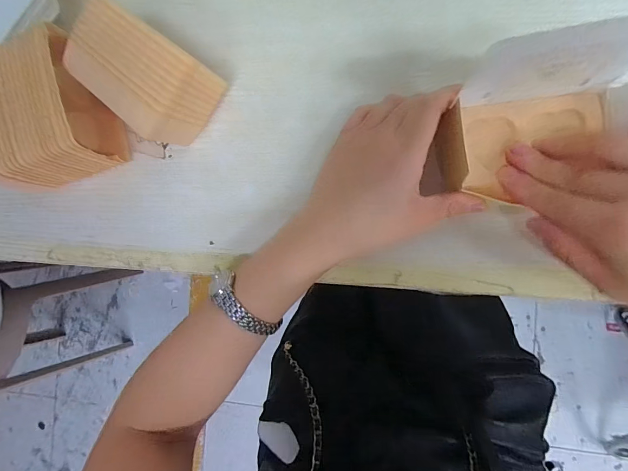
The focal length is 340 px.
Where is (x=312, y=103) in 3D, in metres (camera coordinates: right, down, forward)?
(-0.002, -0.110, 0.285)

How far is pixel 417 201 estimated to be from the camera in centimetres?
23.7

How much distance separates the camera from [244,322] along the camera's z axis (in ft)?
0.79

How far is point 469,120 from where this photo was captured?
0.25 metres

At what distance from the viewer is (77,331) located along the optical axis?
3.637 feet

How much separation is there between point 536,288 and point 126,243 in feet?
1.10

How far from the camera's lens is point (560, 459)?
936 mm

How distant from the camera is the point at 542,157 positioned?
233 mm

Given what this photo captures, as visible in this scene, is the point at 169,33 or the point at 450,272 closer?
the point at 450,272

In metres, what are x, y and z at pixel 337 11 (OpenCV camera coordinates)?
(0.018, -0.182, 0.281)

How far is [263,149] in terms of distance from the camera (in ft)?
0.95

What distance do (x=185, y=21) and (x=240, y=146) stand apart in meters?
0.12

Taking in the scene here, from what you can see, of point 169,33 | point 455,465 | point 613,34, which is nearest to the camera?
point 613,34

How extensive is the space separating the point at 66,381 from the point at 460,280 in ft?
4.36

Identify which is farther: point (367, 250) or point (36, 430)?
point (36, 430)

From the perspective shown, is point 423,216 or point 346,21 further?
point 346,21

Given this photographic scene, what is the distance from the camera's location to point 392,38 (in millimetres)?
279

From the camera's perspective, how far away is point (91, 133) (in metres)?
0.28

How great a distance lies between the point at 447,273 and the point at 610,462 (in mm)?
1075

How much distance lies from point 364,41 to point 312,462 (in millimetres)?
399

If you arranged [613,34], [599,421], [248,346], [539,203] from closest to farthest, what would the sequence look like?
1. [613,34]
2. [539,203]
3. [248,346]
4. [599,421]

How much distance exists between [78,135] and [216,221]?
5.22 inches

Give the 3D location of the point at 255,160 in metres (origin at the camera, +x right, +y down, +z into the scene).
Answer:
(-0.051, -0.064, 0.289)
